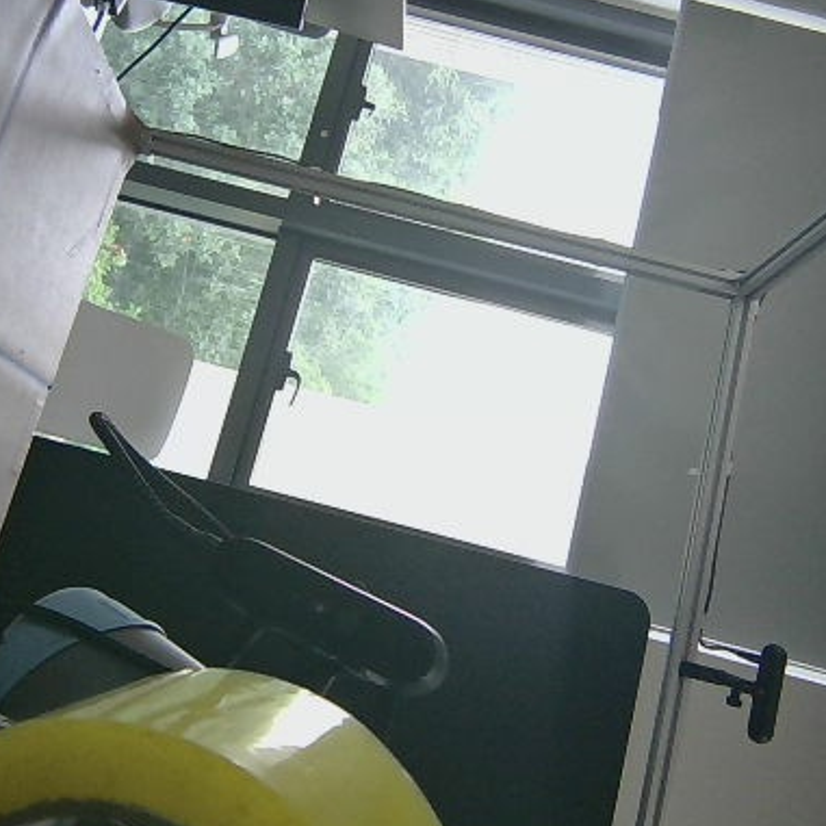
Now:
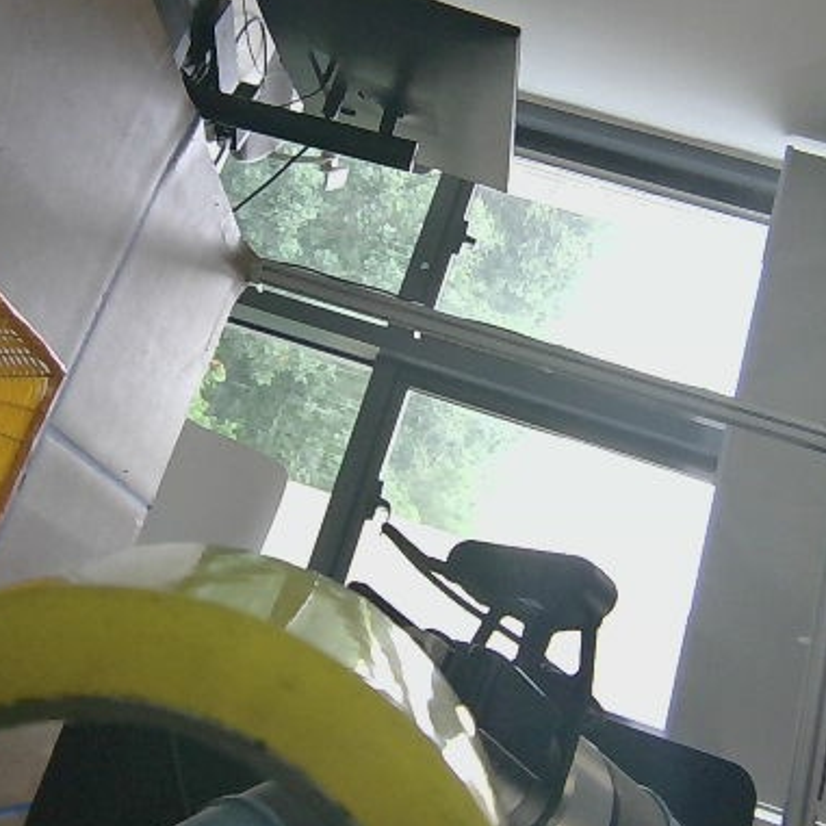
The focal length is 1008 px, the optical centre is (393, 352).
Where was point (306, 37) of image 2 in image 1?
out of view
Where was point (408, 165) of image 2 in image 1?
[298, 25]
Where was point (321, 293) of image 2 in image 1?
[217, 162]
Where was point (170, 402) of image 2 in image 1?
[63, 280]
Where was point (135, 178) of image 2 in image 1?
[6, 45]
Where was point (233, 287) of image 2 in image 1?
[122, 159]
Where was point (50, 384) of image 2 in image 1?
out of view
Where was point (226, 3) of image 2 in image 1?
out of view
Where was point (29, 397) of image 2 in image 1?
out of view
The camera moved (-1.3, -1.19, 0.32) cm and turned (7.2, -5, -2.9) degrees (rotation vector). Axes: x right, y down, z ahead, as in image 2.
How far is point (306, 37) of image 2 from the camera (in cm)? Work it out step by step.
In image 1: out of view, so can't triangulate
Depth ≈ 124.2 cm
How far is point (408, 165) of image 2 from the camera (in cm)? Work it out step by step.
In image 1: (298, 25)
Lens distortion: small
With the camera's turn undone = (298, 25) rotated by (-7.2, 5, 2.9) degrees = (401, 159)
Shift in x = 401 − 408 = -7 px, too small to triangulate
Depth ≈ 134.2 cm
